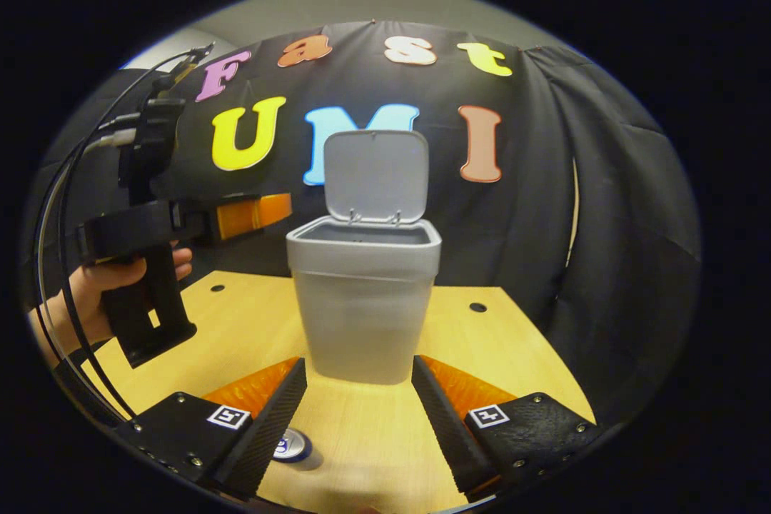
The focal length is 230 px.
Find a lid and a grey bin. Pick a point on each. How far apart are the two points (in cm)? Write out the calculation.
Lid: pixel (375, 163), depth ≈ 38.1 cm
Grey bin: pixel (365, 250), depth ≈ 24.8 cm
Gap in the image plane ≈ 19.5 cm
Depth gap = 38.1 − 24.8 = 13.3 cm
Straight-line distance = √(gap in the image plane² + depth gap²) = √(19.5² + 13.3²) = 23.6 cm
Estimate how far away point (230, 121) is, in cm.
56.3
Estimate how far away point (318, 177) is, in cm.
62.9
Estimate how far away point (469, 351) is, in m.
0.41
